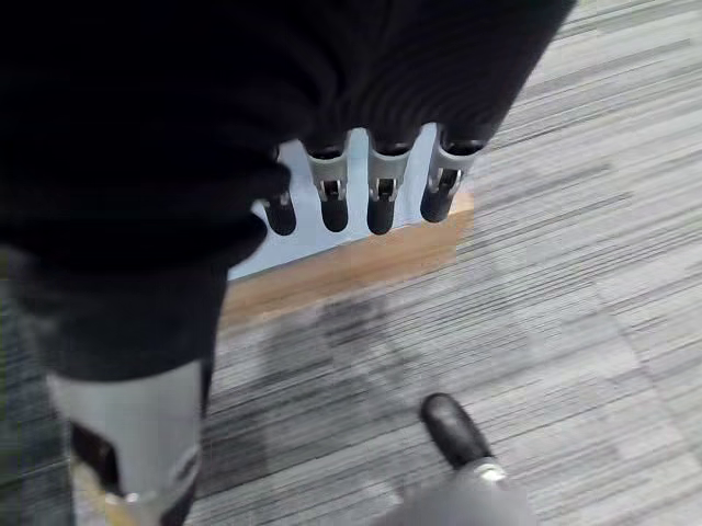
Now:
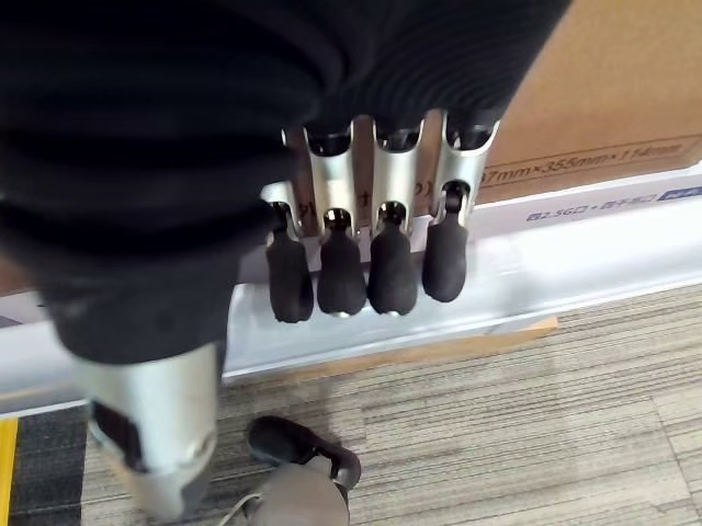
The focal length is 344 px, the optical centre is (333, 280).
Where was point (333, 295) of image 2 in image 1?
moved
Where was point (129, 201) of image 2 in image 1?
on the gripper
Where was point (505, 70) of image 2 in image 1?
on the gripper
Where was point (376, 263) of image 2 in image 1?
moved
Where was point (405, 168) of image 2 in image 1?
moved
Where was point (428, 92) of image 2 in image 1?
on the gripper
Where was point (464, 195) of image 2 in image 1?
moved
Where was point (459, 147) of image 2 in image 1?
on the gripper
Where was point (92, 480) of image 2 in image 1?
hidden
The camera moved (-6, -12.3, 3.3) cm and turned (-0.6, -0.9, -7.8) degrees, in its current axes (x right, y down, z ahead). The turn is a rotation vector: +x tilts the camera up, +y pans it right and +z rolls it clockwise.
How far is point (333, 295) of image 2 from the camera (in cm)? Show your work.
In image 1: it moved, so can't triangulate
Estimated depth ≈ 10.5 cm
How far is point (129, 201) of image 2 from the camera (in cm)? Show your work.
In image 1: it moves with the camera, so can't triangulate
Estimated depth ≈ 4.9 cm
